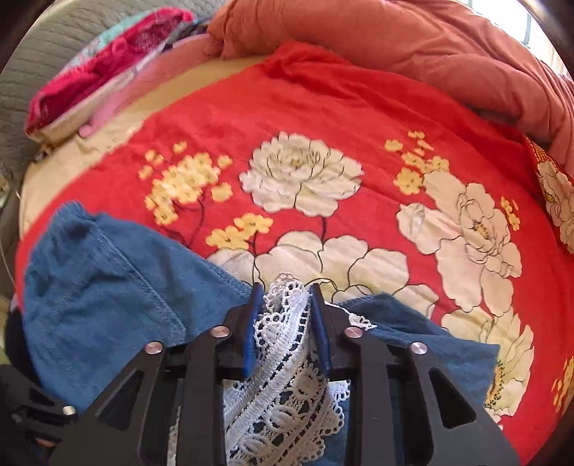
the surface at column 412, row 155 camera range: 21 cm
the surface at column 205, row 195 observed depth: 19 cm
depth at the surface at column 426, row 268: 14 cm
farther from camera (the surface at column 131, row 286 vs the surface at column 132, row 119): the surface at column 132, row 119
depth of the surface at column 266, row 405: 8 cm
the surface at column 146, row 133 z distance from camera: 25 cm
